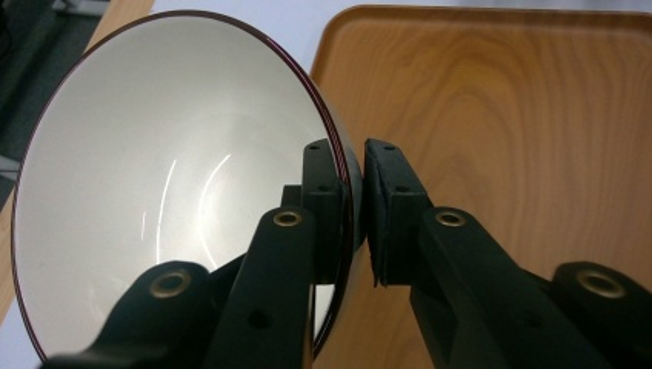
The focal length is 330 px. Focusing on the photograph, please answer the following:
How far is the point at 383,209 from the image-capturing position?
0.286 feet

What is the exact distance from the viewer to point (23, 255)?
138mm

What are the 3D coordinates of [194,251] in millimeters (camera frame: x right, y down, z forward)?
(-65, 33, 165)

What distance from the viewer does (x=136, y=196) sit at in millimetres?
158

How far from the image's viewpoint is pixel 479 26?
27.4 cm

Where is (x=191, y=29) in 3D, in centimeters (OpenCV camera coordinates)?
(-4.7, -5.4, 11.5)

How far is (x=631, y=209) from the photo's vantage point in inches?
8.34

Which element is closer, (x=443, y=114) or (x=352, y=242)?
(x=352, y=242)

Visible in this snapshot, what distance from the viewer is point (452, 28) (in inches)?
11.01

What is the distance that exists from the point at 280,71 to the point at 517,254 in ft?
0.642

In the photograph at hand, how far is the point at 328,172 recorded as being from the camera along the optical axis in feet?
0.305

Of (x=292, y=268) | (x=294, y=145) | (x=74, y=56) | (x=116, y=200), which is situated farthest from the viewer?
(x=74, y=56)

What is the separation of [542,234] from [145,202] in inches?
9.40

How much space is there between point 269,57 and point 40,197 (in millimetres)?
118

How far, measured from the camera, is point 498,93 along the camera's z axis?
254 mm

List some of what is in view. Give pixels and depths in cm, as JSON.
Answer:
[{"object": "white bowl", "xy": [169, 177], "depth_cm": 16.0}, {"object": "tray", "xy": [500, 99], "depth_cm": 25.3}]

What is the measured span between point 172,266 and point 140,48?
10.1cm
